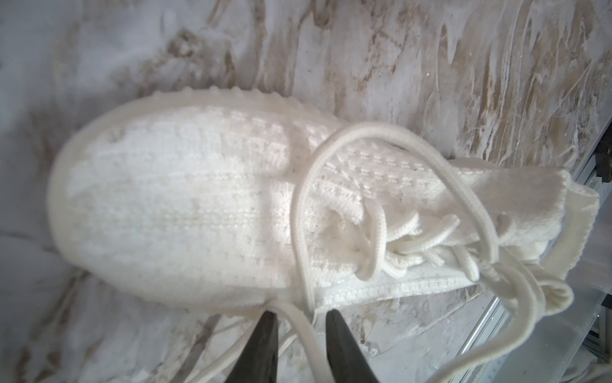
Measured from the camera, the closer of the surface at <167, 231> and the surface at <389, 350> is the surface at <167, 231>.
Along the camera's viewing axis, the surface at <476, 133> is 0.16 m out.
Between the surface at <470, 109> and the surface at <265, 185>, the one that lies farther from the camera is the surface at <470, 109>.
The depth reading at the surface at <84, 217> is 0.06 m.
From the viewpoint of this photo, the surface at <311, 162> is 0.07 m away.
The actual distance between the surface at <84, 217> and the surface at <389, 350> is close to 0.21 m.
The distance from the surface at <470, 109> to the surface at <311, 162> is 0.15 m.
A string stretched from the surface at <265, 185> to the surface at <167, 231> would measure 0.03 m.
